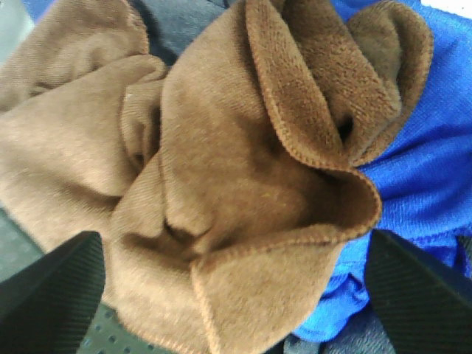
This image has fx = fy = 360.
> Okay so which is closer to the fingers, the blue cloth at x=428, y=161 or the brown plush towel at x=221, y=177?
Pretty sure it's the brown plush towel.
